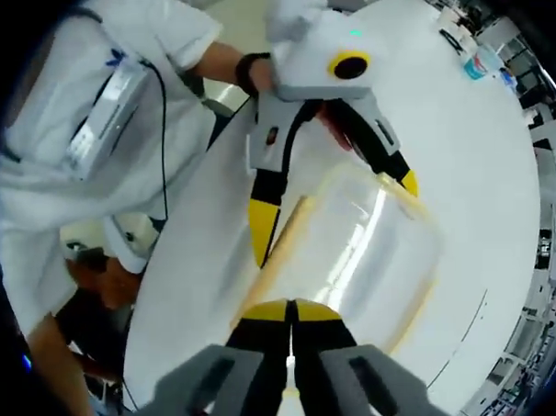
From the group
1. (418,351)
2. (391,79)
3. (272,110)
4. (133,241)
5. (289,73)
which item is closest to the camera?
(289,73)

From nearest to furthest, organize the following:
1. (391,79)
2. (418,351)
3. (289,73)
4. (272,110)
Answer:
(289,73) → (272,110) → (418,351) → (391,79)

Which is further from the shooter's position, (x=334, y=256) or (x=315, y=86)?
(x=334, y=256)

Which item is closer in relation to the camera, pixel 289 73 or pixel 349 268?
pixel 289 73

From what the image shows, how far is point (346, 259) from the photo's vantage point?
203mm

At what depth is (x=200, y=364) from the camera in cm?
4.4

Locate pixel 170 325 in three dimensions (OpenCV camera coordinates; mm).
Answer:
(-145, 151, 190)

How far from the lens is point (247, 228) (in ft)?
0.675

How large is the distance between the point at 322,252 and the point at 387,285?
0.325 ft

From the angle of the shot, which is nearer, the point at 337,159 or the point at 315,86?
the point at 315,86

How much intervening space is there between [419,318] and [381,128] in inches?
10.46

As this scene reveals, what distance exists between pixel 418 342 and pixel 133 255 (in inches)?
23.93

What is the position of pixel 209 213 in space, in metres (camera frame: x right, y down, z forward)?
(-0.076, 0.006, 0.207)

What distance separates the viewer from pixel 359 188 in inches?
8.33

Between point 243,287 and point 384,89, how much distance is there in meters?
0.347

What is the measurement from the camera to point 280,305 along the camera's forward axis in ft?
0.308

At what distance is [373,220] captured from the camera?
0.208 m

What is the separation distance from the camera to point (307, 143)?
0.217 meters

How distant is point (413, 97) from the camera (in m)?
0.231

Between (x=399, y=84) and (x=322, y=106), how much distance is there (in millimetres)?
216

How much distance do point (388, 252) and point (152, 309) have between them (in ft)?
1.035

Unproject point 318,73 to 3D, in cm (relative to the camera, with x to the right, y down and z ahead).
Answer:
(2.4, -8.4, 9.8)

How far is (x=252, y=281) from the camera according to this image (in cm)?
19.9
